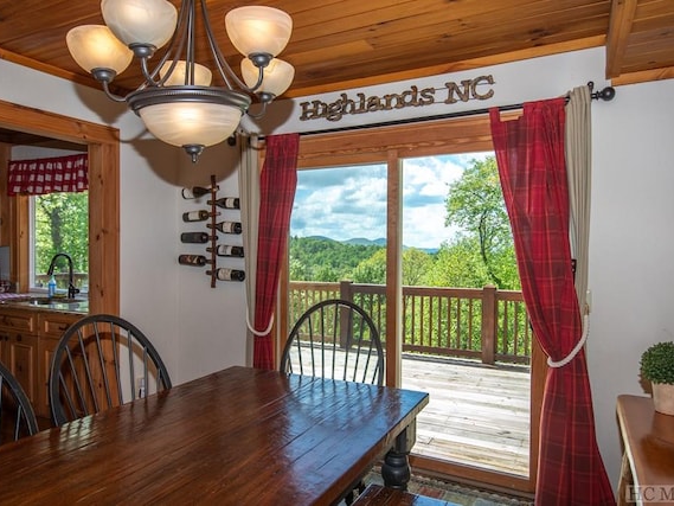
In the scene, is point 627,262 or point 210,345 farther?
point 210,345

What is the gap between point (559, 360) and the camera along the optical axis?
2.48 metres

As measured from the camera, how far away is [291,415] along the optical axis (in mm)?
1789

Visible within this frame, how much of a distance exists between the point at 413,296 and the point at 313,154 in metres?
2.27

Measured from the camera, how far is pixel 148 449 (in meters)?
1.47

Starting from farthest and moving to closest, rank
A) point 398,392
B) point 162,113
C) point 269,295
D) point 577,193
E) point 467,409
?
point 467,409
point 269,295
point 577,193
point 398,392
point 162,113

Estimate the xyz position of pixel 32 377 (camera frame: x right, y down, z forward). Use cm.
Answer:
(-221, 90, 368)

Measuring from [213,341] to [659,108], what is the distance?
2.98 meters

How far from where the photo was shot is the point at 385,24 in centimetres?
229

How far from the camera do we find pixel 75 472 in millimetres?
1307

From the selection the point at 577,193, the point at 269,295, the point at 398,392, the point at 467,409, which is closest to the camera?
the point at 398,392

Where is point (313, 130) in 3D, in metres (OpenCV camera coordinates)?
(-0.15, -0.77, 3.25)

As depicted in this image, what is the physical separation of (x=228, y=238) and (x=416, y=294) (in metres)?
2.18

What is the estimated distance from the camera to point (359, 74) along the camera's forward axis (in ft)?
9.76

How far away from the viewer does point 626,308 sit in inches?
98.2

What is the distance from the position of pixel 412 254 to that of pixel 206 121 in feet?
8.28

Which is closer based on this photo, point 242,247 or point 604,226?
point 604,226

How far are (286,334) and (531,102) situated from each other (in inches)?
80.0

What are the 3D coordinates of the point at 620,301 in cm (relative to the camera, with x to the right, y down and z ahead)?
(136, 23, 250)

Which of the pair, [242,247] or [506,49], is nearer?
[506,49]

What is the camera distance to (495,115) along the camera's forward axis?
2638 millimetres

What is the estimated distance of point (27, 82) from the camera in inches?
107

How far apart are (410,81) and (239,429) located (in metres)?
2.17
